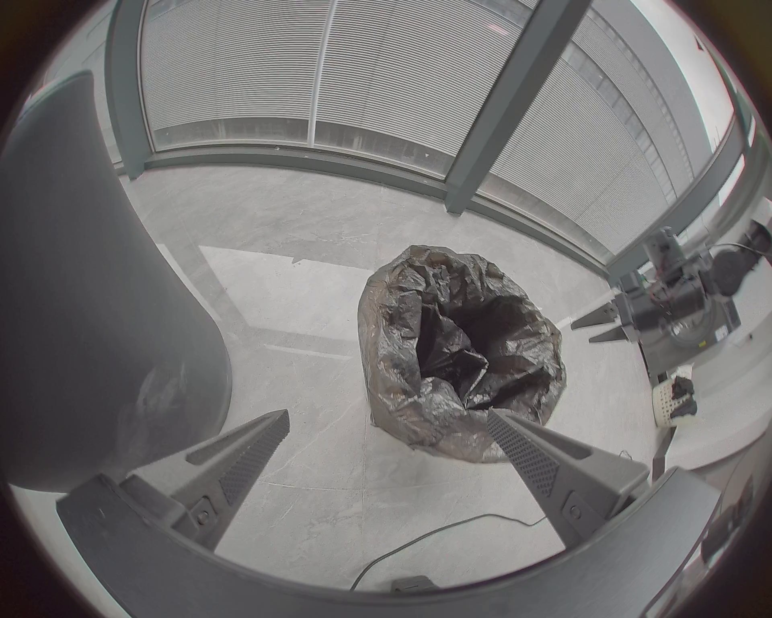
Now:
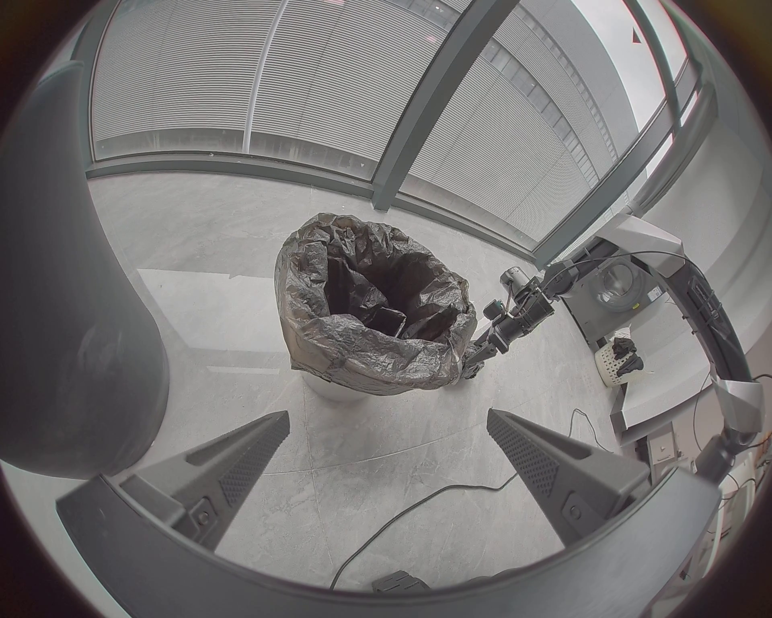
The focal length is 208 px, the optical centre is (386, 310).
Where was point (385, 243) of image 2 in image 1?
[480, 283]
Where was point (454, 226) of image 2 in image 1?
[529, 233]
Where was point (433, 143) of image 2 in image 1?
[512, 142]
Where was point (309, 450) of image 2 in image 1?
[364, 471]
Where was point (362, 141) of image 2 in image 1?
[432, 133]
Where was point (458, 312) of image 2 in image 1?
[551, 377]
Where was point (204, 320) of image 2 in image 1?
[270, 329]
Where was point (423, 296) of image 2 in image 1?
[511, 343]
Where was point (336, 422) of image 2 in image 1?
[394, 447]
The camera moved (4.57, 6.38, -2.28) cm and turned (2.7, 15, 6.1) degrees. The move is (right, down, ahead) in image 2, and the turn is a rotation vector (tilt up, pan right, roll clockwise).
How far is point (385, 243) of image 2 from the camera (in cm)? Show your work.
Match in image 1: (480, 283)
Lens distortion: small
Corrected for the turn = (480, 283) rotated by (-2.7, -15, -6.1) degrees = (417, 288)
Parallax in y = 288 − 243 = 45 px
Pixels from centre = 288 − 310 = -22 px
Depth = (focal length × move down − pixels from centre × move ahead) ÷ parallax = (208 × 6.38 − (-22) × (-2.28)) ÷ 45 = (1327.04 − 50.16) ÷ 45 = 1276.88 ÷ 45 = 28.4 cm
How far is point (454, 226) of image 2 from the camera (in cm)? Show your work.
Match in image 1: (529, 233)
Lens distortion: too large to triangulate
Estimated depth ≈ 108.7 cm
